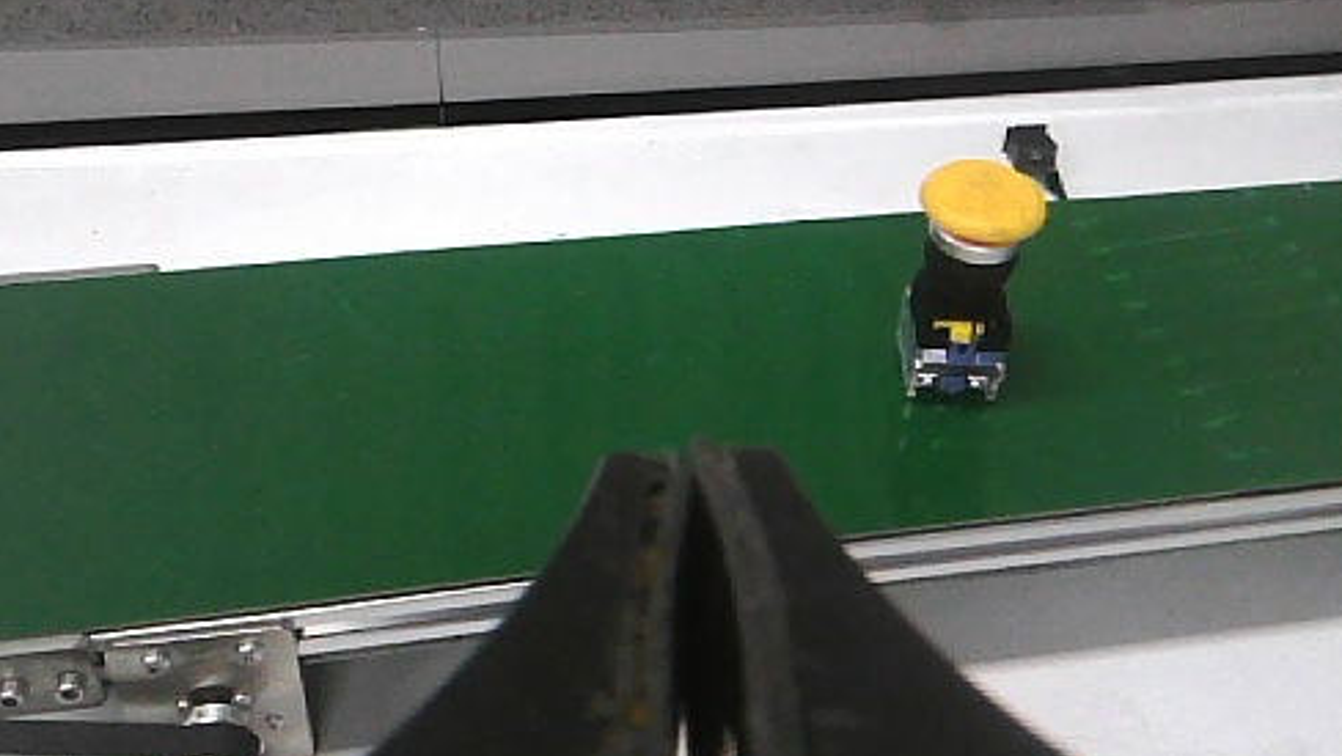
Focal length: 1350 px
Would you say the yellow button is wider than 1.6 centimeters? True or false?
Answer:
True
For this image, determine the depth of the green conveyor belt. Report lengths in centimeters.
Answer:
41.7 centimeters
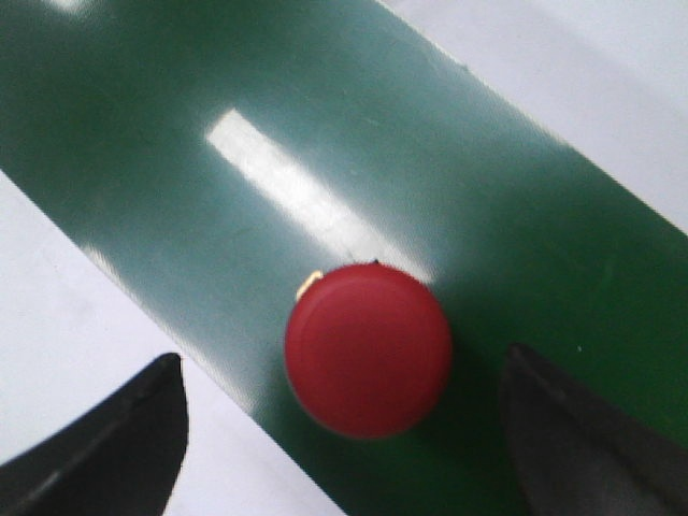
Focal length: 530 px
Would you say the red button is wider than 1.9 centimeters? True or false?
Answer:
True
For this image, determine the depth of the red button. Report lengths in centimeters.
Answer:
13.1 centimeters
